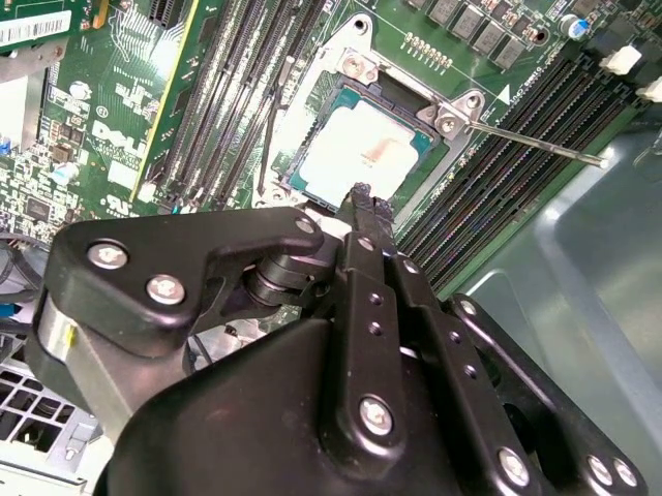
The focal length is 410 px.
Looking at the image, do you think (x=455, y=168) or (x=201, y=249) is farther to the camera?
(x=455, y=168)

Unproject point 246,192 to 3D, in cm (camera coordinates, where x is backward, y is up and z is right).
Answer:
(-20.4, 2.6, -4.1)

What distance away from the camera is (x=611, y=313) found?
14.7cm

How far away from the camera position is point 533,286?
18.6 centimetres

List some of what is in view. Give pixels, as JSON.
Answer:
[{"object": "locking levers", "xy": [538, 140]}]

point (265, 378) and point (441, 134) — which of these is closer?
point (265, 378)

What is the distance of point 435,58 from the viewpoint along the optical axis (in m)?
0.162

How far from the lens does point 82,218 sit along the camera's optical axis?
0.721ft

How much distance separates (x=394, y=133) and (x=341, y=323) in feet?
0.377

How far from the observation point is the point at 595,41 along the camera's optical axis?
0.142 m

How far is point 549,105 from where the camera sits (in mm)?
169

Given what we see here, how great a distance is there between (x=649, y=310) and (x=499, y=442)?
0.346 ft

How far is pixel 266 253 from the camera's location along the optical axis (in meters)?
0.101

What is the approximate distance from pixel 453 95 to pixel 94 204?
0.606ft

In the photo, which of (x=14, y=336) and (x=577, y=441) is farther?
(x=14, y=336)

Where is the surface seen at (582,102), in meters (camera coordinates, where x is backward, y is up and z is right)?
(-0.166, 0.059, 0.104)

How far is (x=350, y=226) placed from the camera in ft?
0.459
